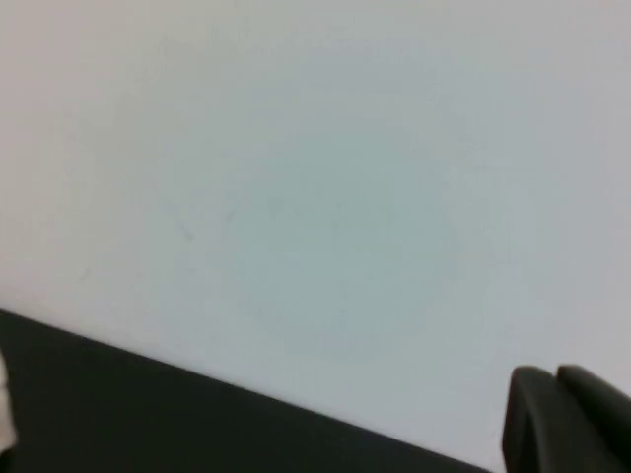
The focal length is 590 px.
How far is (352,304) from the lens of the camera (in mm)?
738

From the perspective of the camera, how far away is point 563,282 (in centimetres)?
69.2

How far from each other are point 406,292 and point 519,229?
0.485 ft

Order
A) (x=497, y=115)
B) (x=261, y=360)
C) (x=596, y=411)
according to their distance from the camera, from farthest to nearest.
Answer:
(x=261, y=360), (x=497, y=115), (x=596, y=411)

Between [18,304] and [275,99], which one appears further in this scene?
[18,304]

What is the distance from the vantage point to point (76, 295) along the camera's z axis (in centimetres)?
78.5

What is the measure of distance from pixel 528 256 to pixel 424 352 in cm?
17.7

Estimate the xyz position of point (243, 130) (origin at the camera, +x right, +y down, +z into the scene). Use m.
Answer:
(-0.072, -0.126, 0.664)

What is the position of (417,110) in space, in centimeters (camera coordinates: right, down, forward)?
(11.7, -14.0, 63.0)

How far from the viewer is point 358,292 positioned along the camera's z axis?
729mm

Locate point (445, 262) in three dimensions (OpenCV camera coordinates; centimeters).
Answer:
(16.2, 2.3, 69.8)

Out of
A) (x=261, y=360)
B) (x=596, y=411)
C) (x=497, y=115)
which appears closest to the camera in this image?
(x=596, y=411)

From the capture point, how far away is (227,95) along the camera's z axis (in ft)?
2.13

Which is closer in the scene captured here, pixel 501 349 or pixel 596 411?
pixel 596 411

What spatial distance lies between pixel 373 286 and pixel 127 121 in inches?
13.59

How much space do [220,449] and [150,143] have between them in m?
0.37

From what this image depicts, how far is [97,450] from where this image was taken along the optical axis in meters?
0.64

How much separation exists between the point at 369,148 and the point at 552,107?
0.19 meters

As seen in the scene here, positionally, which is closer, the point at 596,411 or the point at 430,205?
the point at 596,411

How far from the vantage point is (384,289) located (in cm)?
72.2

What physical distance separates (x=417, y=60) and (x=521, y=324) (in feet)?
1.11

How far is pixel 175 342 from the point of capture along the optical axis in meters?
0.80

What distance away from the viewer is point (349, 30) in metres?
0.61
